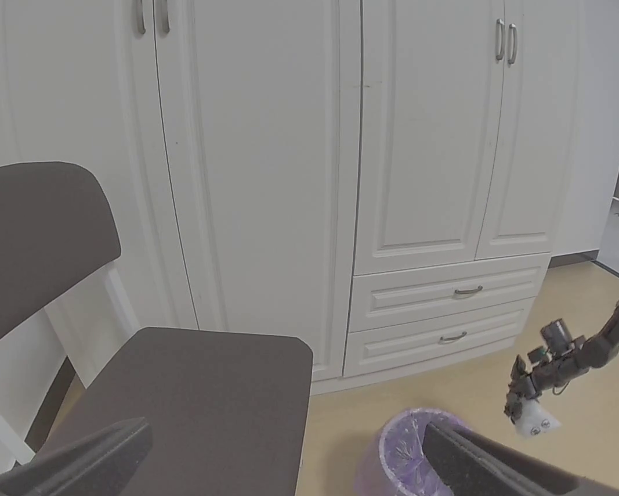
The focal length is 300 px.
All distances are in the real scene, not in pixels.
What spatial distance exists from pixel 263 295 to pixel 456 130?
0.62m

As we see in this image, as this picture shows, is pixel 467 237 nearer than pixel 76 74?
No

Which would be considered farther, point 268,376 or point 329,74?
point 329,74

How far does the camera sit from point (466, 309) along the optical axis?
927 mm

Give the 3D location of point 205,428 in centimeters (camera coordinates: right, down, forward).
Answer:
(-14.1, 24.6, 35.2)

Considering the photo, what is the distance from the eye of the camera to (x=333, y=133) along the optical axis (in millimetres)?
613

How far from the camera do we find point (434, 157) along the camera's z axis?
0.69m

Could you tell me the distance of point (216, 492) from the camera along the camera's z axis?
0.887 ft

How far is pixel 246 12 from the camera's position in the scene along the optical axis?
481mm

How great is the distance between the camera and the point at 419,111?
63.8cm

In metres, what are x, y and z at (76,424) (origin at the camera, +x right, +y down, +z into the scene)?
(-0.351, 0.261, 0.328)

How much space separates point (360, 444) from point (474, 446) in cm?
85.9

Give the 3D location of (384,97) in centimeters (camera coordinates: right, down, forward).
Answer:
(16.2, -32.2, 60.8)

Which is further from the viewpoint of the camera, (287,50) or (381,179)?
(381,179)

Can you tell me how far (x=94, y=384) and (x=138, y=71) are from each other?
57.3 cm

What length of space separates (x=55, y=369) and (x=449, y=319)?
1.38m

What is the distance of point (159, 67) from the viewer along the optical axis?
47.9 centimetres

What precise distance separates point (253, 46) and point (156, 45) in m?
0.18

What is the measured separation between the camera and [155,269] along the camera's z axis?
62.5cm

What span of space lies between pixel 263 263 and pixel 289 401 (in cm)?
34.7

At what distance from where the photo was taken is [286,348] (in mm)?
516
